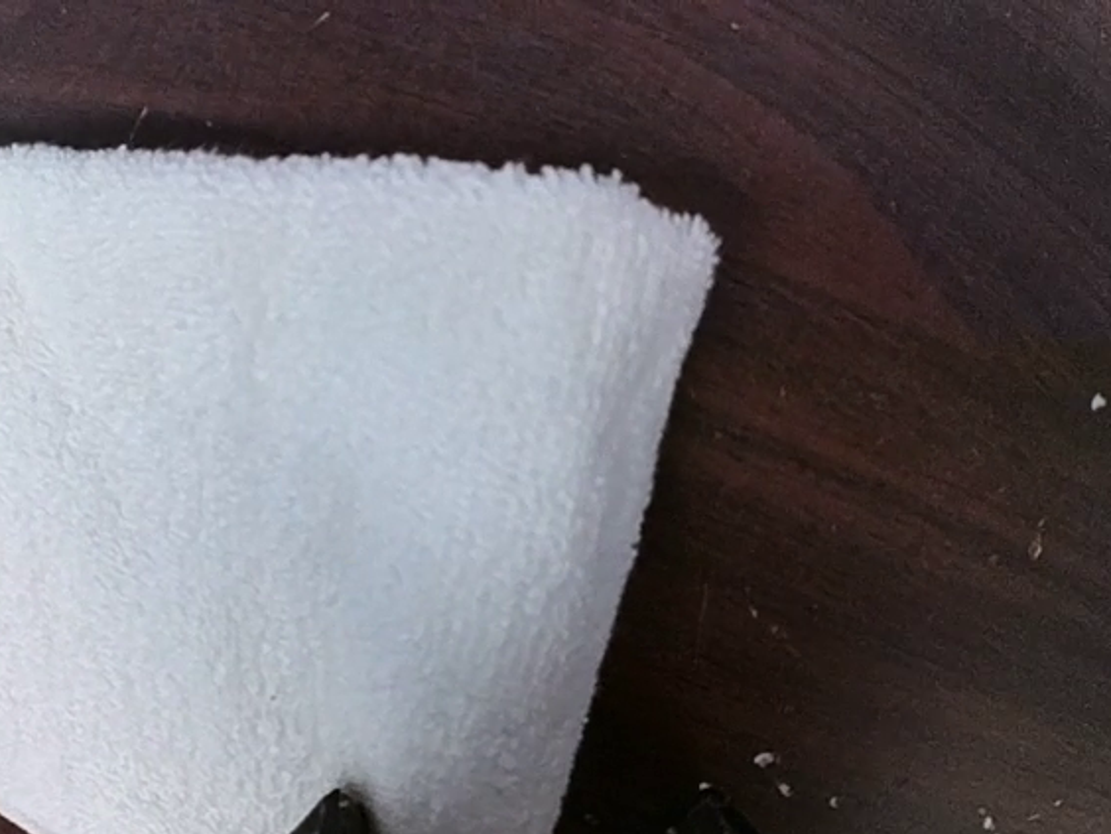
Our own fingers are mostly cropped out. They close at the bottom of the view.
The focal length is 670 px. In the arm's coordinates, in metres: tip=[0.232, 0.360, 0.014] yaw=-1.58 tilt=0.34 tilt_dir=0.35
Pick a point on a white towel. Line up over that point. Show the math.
White towel: pixel (262, 454)
Where the gripper would land: (523, 827)
Offset right in the image ≈ -0.036 m
Offset up in the image ≈ 0.057 m
Image right, in the arm's axes = (cos(yaw), sin(yaw)) = (cos(-1.58), sin(-1.58)) = (-0.009, -1.000)
Image up, in the arm's axes = (-sin(yaw), cos(yaw)) = (1.000, -0.009)
Move = offset right × image right + offset up × image up = -0.036 × (-0.009, -1.000) + 0.057 × (1.000, -0.009) = (0.057, 0.035) m
Goal = tip + move = (0.232, 0.360) + (0.057, 0.035) = (0.289, 0.395) m
Length of the move = √(0.057² + 0.035²) = 0.067 m
Lined up to begin with (within 0.02 m)? 0.067 ≥ 0.02, so no
